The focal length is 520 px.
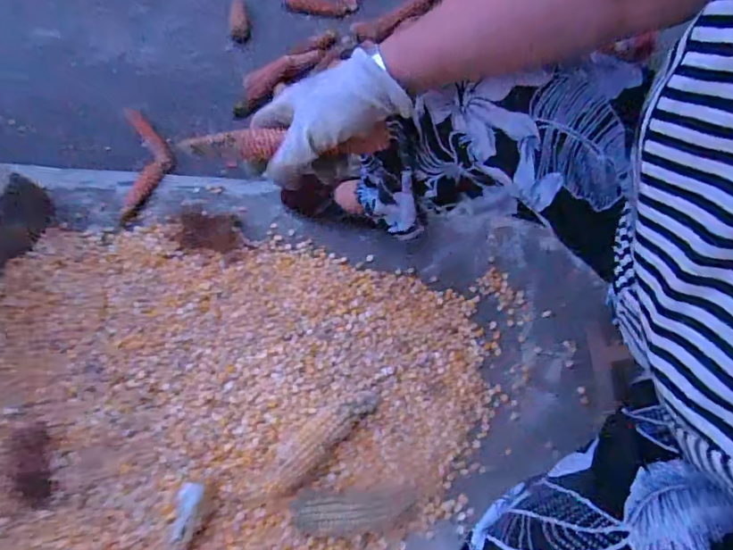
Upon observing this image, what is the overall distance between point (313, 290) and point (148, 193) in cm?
37.7

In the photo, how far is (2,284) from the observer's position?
2.766 feet

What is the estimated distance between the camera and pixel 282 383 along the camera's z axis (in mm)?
719

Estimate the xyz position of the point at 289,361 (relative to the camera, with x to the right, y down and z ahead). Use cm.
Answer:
(-10.8, 12.3, 74.2)

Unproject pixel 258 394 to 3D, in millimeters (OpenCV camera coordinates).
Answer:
(-148, 164, 720)

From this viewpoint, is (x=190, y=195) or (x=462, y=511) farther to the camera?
(x=190, y=195)

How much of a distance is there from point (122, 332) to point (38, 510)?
0.25 metres

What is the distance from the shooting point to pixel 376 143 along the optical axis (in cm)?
49.7

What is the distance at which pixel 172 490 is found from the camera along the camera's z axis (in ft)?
2.23

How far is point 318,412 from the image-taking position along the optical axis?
68.3 centimetres

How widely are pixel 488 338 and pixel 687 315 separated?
0.50 meters

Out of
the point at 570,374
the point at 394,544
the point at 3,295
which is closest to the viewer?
the point at 394,544

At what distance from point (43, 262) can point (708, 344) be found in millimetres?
932

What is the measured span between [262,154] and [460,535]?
51.7 centimetres

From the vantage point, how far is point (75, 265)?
87.1cm

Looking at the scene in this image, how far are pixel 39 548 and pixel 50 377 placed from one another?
22.6 centimetres

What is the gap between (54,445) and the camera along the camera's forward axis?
725 millimetres

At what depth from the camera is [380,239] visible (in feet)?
2.85

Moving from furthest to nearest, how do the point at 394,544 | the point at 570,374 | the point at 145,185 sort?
the point at 145,185 → the point at 570,374 → the point at 394,544

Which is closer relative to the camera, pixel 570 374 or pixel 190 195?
pixel 570 374

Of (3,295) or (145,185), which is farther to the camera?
(145,185)

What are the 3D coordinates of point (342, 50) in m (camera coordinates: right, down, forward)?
(-0.051, -0.485, 1.123)

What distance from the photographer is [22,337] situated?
812 millimetres
